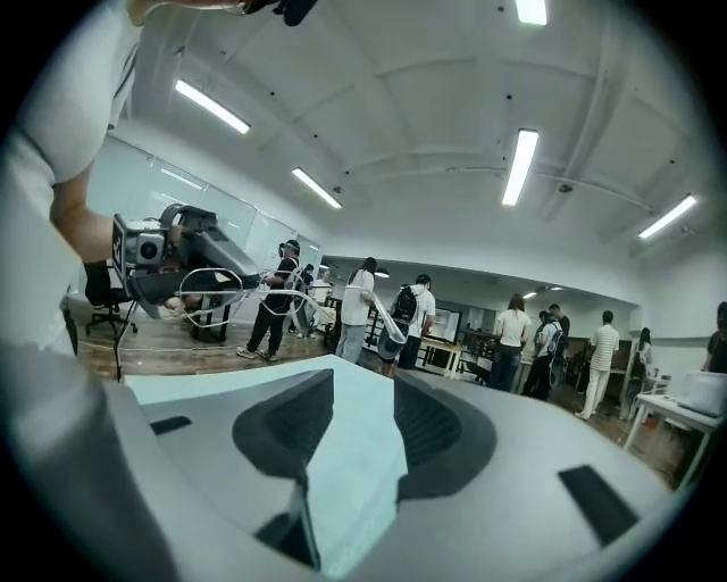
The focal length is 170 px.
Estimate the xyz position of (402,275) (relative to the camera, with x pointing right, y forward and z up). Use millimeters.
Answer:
(1331, 5565, 433)

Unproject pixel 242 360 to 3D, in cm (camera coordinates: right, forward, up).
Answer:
(-150.1, 180.7, -90.5)

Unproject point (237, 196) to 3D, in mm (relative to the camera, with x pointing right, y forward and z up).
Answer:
(-2557, 2826, 1909)

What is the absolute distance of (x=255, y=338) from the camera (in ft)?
6.84

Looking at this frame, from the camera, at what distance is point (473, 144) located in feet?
6.28

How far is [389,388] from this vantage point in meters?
0.57

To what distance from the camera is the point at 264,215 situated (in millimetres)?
3385

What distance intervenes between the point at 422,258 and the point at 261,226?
3548mm

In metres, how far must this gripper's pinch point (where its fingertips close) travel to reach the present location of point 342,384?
0.51

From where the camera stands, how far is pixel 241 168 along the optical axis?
274.7 cm

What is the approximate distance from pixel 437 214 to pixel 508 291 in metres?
4.05

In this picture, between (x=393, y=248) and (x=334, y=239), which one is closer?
(x=393, y=248)

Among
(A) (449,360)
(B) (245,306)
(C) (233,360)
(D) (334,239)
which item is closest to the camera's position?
(C) (233,360)

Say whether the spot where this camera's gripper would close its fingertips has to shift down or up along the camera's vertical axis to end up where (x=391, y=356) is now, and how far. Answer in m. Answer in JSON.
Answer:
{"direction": "down", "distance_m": 0.668}

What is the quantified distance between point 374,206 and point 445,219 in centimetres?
186.5

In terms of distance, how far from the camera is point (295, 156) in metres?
2.92

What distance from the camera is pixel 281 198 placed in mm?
3649

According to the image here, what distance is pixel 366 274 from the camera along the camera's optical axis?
2.03 meters

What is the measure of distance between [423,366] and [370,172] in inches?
159.82

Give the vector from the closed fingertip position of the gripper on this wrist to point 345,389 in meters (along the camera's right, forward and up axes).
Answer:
(-0.046, 0.399, -0.271)

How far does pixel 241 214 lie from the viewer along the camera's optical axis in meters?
2.98

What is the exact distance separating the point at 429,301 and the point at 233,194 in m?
4.06

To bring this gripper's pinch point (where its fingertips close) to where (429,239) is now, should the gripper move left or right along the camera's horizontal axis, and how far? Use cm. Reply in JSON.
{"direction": "right", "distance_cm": 142.2}

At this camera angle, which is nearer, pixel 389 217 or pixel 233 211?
pixel 233 211

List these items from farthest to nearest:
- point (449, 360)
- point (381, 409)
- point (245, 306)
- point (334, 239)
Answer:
point (334, 239) > point (245, 306) > point (449, 360) > point (381, 409)

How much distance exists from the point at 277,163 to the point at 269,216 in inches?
48.74

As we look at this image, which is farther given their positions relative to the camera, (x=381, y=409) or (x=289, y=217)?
(x=289, y=217)
